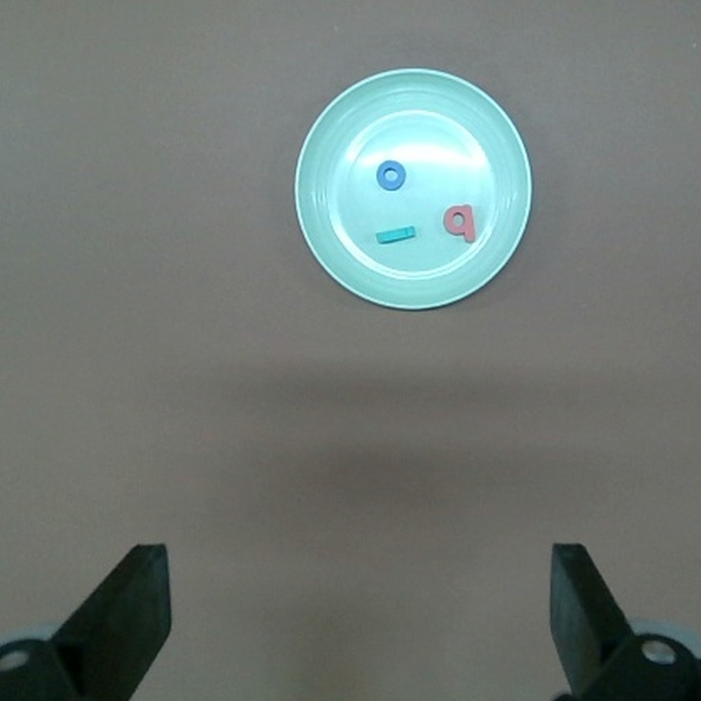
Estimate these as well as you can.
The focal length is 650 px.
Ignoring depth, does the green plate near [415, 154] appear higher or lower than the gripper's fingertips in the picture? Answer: Higher
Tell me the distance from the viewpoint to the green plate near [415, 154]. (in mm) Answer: 557 millimeters
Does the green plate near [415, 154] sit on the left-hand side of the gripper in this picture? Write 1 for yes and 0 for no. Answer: 0
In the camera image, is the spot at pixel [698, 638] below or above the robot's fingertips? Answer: Below
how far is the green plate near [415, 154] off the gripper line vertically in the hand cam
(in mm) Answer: Up: 164 millimeters
